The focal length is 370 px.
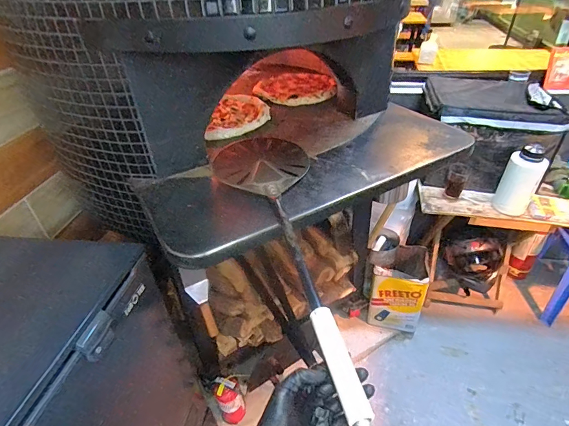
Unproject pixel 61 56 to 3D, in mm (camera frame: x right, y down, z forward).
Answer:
(-449, -315, 746)

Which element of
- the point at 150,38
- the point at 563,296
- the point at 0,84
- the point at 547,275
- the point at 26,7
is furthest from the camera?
the point at 547,275

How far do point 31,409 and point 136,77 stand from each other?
60.4 centimetres

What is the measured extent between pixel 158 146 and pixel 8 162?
81.0 centimetres

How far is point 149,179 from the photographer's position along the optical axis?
34.13 inches

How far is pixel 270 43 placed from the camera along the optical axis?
2.080 feet

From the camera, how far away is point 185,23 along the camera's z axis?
0.616m

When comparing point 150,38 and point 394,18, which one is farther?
point 394,18

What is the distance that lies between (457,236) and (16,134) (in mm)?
1878

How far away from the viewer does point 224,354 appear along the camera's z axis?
134.4 centimetres

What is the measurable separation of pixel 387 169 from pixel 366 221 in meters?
0.626

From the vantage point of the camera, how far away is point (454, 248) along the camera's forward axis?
1796mm

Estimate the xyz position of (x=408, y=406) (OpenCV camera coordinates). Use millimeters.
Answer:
(520, 811, 1521)

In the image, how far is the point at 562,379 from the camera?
154.5cm

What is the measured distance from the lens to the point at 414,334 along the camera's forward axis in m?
1.763

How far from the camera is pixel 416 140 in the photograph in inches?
37.38

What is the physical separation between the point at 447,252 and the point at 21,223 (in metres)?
1.875

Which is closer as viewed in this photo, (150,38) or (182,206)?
(150,38)

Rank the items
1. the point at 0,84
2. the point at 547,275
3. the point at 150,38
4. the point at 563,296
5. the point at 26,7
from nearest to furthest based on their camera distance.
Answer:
the point at 150,38, the point at 26,7, the point at 0,84, the point at 563,296, the point at 547,275

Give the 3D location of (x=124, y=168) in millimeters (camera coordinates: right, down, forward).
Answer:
(-376, -104, 869)

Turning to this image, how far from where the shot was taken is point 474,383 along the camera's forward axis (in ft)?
5.212

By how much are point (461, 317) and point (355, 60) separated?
1.470 metres

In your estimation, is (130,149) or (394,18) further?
(130,149)
